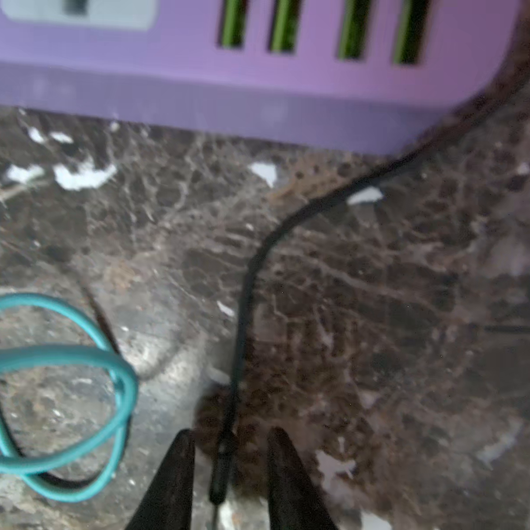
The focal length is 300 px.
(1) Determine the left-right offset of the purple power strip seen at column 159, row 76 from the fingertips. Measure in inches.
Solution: 0.6 in to the left.
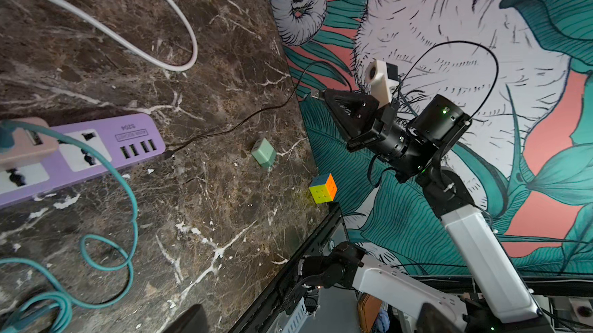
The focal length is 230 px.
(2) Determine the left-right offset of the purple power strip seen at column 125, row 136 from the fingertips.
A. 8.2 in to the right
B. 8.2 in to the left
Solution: B
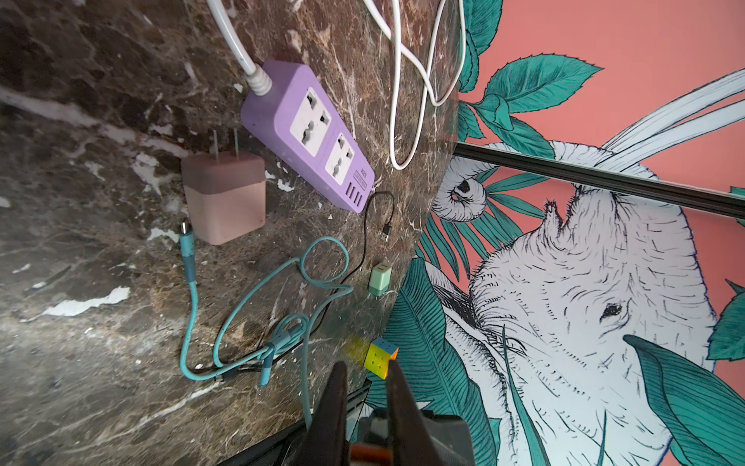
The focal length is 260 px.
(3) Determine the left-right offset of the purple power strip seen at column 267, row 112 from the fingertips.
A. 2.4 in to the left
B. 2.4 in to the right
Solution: A
